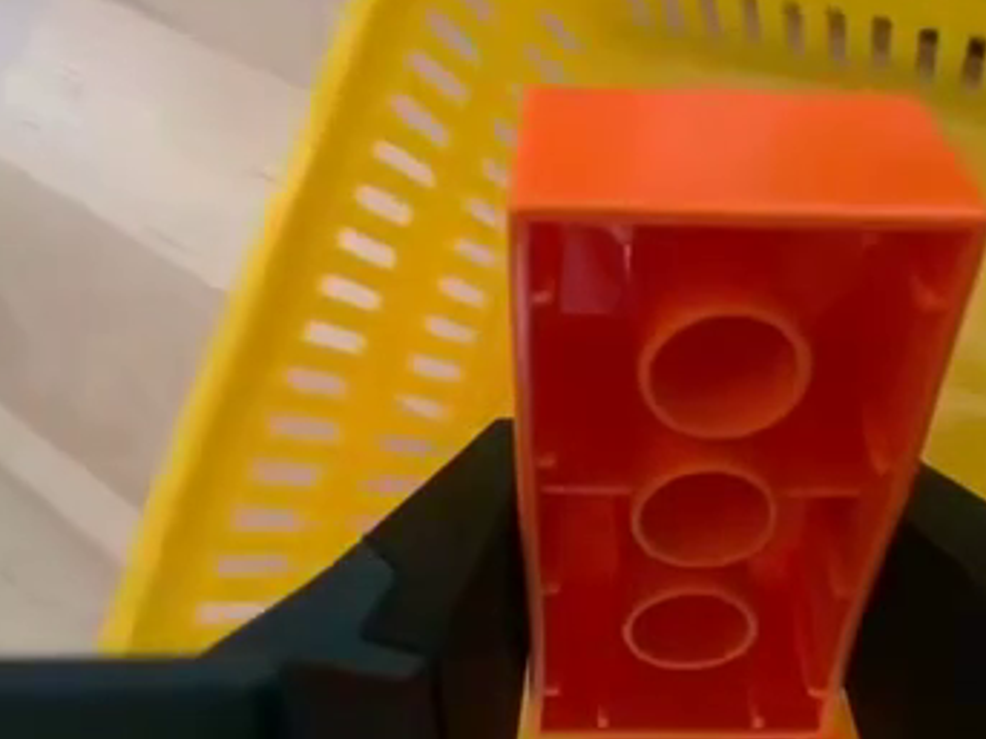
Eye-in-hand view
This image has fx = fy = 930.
From this vantage point, how far off is the orange block at <748, 228>? Give it in centimeters.

Approximately 6.3 cm.

To pick up the orange block at <748, 228>, how wide is it across? Give it in centimeters.

Something like 3.0 cm.

